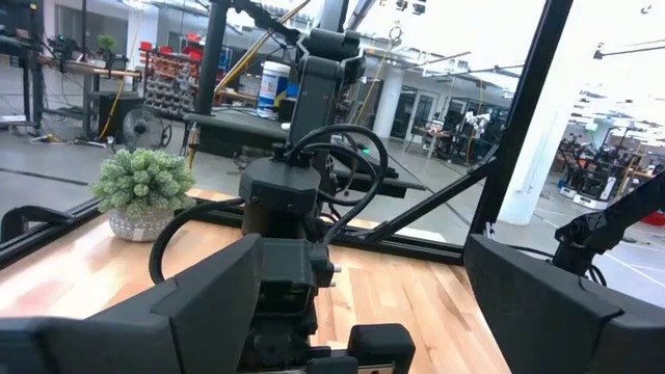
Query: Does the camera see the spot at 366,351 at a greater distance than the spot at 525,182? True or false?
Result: false
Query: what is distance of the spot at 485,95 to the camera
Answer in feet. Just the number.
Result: 14.9
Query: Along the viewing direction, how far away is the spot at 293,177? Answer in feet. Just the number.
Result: 0.9
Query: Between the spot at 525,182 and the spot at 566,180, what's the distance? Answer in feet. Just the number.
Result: 5.2
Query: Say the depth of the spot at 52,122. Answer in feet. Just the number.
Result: 11.7
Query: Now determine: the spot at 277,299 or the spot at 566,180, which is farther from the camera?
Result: spot at 566,180
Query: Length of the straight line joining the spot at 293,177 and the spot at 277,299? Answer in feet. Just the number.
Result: 0.3
